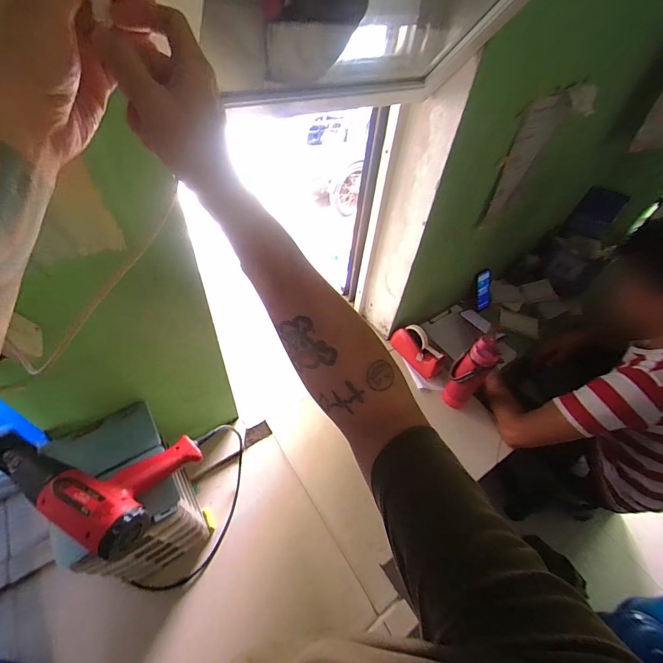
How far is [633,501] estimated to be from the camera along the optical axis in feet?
3.52

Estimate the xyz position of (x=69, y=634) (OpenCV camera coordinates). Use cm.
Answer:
(-49.5, 57.2, 63.0)

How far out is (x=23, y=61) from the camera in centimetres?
21.0

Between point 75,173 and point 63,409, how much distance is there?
41.3 cm

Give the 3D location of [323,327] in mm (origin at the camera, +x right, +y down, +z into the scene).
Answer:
(-7, -3, 283)

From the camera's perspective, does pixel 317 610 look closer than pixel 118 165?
No

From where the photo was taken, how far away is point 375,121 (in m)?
0.83

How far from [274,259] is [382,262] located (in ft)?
2.65

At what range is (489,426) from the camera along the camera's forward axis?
1009 mm

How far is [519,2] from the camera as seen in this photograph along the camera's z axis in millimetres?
495

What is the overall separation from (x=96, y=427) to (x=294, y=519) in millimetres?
474

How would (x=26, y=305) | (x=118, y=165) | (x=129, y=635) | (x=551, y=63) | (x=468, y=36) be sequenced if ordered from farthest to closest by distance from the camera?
(x=551, y=63), (x=129, y=635), (x=468, y=36), (x=26, y=305), (x=118, y=165)

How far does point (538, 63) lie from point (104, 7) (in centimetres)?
90.3

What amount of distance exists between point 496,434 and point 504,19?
95.5 centimetres

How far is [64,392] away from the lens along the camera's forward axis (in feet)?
1.86

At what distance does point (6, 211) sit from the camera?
206mm

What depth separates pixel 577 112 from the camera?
773 mm

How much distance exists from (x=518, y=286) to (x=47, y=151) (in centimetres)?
164.0

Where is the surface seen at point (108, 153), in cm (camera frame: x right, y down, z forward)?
(-25.6, -20.4, 38.3)

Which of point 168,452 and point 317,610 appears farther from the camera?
point 317,610

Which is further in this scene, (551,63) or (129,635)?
(551,63)

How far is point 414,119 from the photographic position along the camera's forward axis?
29.21 inches

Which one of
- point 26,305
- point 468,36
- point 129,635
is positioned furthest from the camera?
point 129,635
